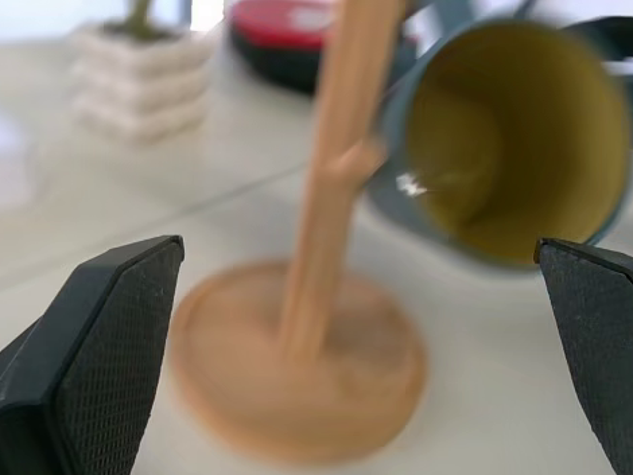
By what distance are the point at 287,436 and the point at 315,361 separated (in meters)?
0.043

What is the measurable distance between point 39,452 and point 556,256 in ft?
0.288

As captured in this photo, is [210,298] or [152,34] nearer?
[210,298]

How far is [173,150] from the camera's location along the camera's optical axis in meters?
0.444

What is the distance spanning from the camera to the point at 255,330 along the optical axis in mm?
267

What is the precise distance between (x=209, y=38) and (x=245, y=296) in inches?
10.44

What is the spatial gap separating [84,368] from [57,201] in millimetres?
331

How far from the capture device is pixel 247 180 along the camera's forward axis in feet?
1.371

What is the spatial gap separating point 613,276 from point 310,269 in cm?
15.4

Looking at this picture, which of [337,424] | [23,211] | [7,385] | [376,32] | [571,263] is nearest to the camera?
[7,385]

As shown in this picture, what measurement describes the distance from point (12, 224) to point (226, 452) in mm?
212

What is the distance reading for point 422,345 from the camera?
0.905ft

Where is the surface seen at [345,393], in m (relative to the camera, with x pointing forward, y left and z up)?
(0.245, -0.013, -0.071)

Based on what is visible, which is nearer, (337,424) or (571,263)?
(571,263)

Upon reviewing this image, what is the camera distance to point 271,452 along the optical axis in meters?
0.221

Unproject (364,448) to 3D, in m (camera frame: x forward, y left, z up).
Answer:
(0.226, -0.020, -0.089)

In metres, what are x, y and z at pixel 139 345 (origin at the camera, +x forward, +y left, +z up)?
(0.081, 0.027, -0.016)

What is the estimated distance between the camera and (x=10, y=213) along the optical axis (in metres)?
0.337

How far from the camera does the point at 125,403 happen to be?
7.6cm

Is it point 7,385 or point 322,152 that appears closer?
point 7,385

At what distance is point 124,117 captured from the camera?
428 mm

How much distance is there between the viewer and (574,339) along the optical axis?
0.091 metres

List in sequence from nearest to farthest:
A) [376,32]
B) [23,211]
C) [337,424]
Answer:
[376,32], [337,424], [23,211]
